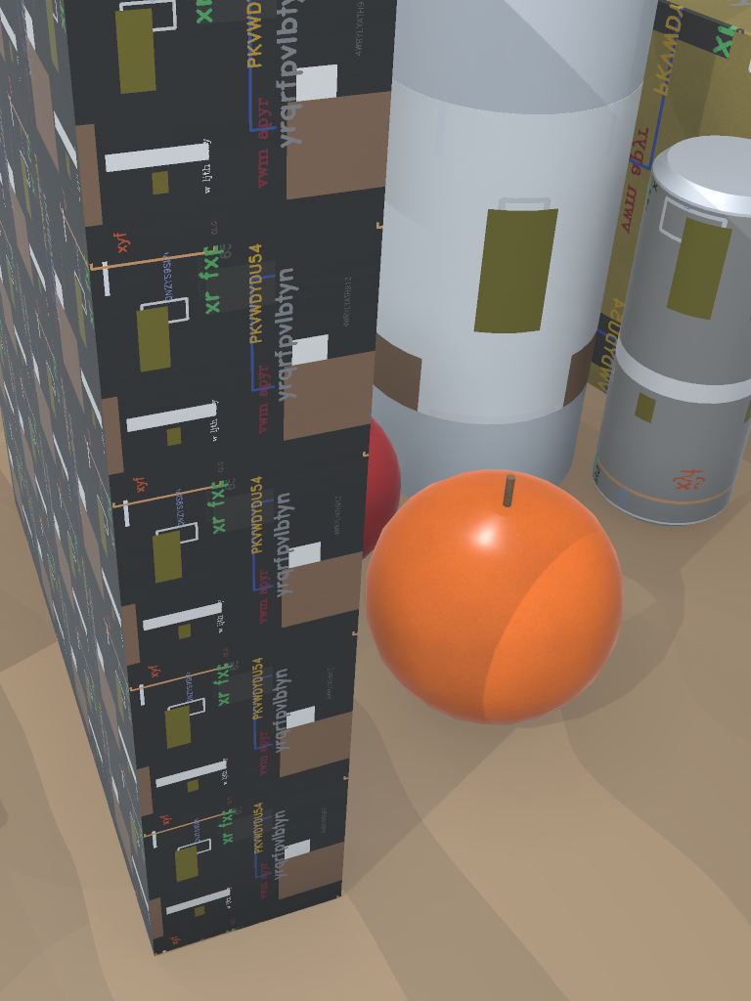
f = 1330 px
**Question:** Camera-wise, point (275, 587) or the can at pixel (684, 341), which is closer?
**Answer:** point (275, 587)

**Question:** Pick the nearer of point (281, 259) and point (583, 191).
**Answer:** point (281, 259)

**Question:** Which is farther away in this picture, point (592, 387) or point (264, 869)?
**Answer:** point (592, 387)

